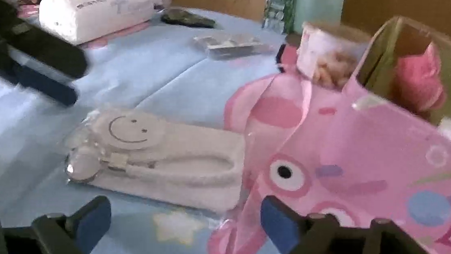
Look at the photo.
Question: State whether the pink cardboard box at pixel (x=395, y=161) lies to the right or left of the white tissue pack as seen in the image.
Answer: right

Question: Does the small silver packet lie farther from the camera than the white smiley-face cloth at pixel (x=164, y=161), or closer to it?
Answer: farther

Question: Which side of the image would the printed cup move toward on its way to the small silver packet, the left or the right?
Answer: left

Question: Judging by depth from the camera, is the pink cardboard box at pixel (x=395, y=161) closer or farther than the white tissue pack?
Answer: closer

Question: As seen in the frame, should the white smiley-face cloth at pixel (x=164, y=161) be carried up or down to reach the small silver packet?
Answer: up

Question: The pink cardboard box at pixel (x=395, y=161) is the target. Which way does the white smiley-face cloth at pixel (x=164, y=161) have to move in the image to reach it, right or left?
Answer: right

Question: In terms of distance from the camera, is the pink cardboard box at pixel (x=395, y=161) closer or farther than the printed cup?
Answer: closer

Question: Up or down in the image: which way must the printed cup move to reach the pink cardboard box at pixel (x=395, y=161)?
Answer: down

